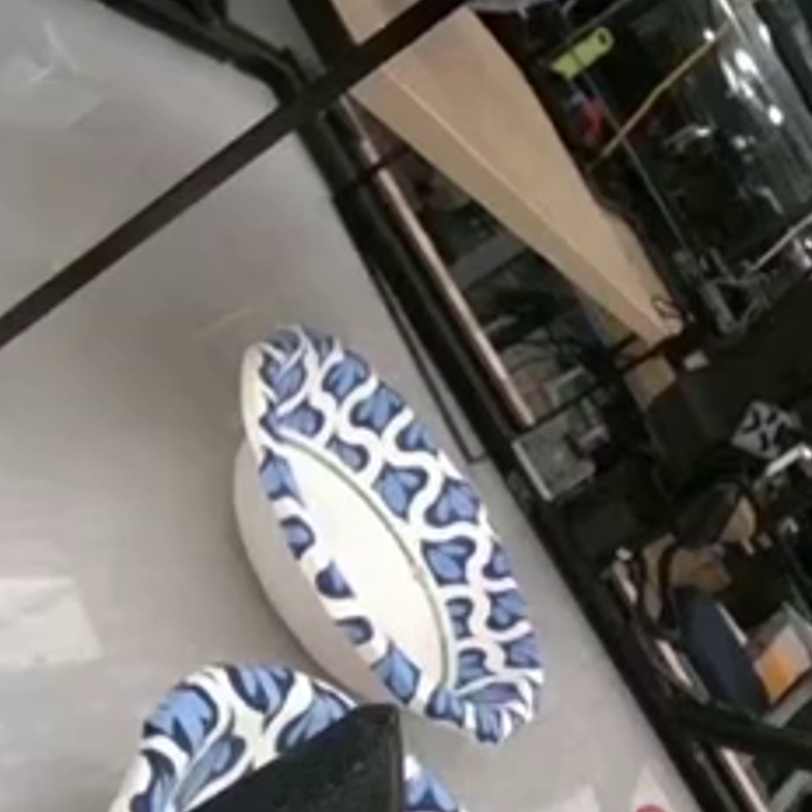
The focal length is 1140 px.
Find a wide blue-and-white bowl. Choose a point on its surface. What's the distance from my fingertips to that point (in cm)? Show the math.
Where the fingertips would meet: at (668, 757), depth ≈ 11.0 cm
Wide blue-and-white bowl: at (369, 544), depth ≈ 50.4 cm
Forward = object depth - fingertip depth = 50.4 - 11.0 = 39.4 cm
Right of the fingertips ≈ -9.6 cm
Down from the fingertips ≈ -2.6 cm
Distance = √(forward² + right² + down²) = √(39.4² + (-9.6)² + (-2.6)²) = 40.6 cm
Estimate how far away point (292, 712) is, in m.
0.312
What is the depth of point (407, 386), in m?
0.685
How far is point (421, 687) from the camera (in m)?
0.390
